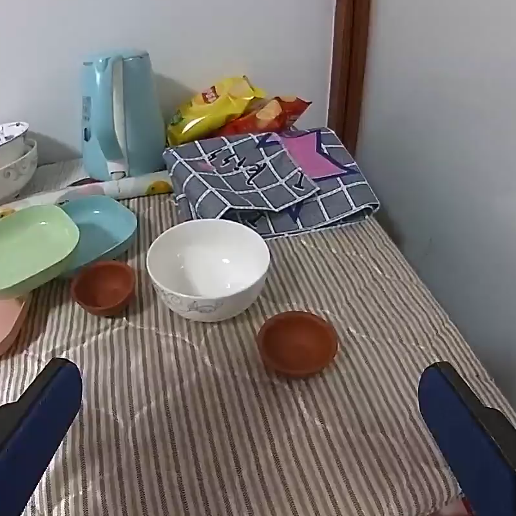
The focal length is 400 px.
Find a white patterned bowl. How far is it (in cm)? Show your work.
Location: (209, 267)
Endpoints: (147, 270), (267, 270)
Size in the image = 267 − 147 = 120 px
Physical size ≈ 11.7 cm
Distance from the camera = focal length × physical size ÷ size in the image = 400 × 11.7 ÷ 120 = 39.0 cm
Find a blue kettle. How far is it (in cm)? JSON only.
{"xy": [122, 125], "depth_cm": 54.6}
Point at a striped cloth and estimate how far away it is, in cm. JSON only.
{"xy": [194, 468], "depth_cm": 27.6}
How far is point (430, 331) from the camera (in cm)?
38.8
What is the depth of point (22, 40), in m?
0.546
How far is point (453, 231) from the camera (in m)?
0.538
